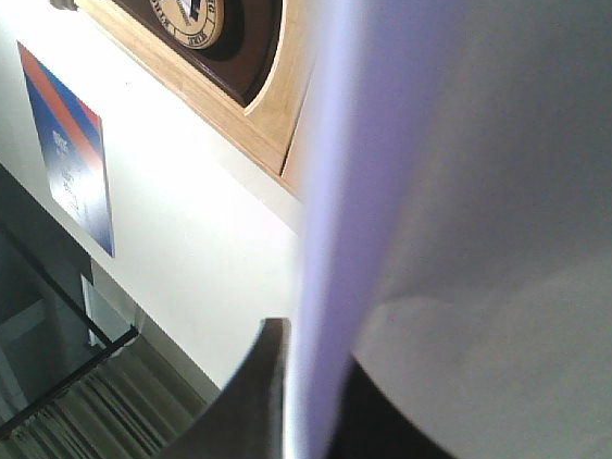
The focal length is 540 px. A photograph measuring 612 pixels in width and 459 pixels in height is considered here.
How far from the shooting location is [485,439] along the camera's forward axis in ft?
1.235

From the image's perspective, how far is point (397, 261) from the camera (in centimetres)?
29.1

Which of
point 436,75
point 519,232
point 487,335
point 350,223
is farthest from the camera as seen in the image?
point 487,335

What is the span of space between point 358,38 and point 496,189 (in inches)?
4.11

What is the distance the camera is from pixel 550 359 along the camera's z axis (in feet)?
1.080

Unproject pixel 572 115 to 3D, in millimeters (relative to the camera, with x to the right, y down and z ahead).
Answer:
(122, -52, 248)

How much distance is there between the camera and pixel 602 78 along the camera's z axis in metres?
0.236

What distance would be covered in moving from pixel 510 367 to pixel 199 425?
317 mm

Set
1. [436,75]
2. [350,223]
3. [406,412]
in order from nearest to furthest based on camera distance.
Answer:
[350,223] < [436,75] < [406,412]

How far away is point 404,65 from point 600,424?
0.815 ft

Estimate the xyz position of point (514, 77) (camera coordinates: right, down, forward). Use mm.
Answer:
(97, -71, 252)

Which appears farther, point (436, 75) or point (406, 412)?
point (406, 412)

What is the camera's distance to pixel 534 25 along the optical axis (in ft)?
0.800

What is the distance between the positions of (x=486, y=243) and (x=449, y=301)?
0.168 feet

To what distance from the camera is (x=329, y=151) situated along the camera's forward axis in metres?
0.301

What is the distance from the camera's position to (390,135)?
227 mm

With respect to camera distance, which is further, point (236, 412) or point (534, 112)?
point (534, 112)

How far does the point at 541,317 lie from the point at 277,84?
48.6 centimetres

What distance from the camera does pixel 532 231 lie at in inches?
11.00

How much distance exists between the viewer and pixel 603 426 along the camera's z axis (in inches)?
12.71

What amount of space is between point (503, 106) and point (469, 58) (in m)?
0.029

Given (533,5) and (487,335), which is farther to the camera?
(487,335)

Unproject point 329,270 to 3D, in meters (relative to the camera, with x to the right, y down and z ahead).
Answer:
(0.009, 0.015, 0.202)
